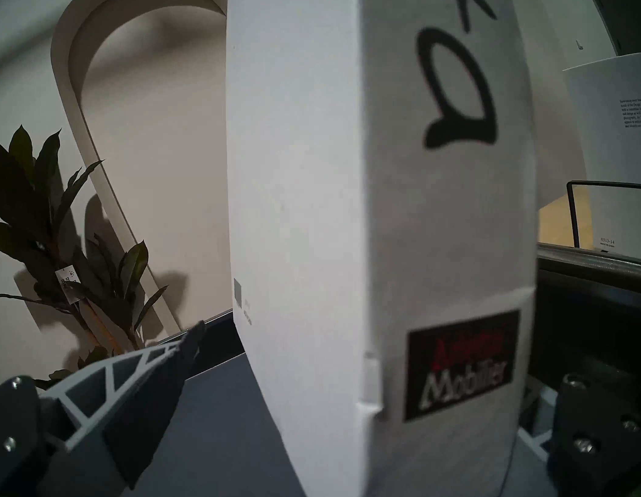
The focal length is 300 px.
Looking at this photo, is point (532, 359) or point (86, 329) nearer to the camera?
point (532, 359)

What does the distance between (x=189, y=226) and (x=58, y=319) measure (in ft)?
2.24

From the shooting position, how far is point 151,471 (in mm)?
200

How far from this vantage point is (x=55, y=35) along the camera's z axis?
0.90 m

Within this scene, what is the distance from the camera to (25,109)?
35.17 inches

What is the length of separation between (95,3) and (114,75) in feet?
1.26

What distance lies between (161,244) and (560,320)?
143.8 cm

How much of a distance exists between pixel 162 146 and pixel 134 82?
320mm

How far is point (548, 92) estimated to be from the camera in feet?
5.49

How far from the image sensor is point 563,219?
0.53 metres

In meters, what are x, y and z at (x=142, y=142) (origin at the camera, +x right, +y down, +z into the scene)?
(-0.792, -0.479, 1.229)

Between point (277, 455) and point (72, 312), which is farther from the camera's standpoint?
point (72, 312)

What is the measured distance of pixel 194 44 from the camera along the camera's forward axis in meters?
1.24

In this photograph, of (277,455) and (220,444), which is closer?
(277,455)

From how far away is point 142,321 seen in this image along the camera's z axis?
1134mm

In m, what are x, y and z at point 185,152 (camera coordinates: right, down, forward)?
(-0.611, -0.440, 1.291)

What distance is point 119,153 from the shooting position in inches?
47.42

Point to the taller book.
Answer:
[374,255]
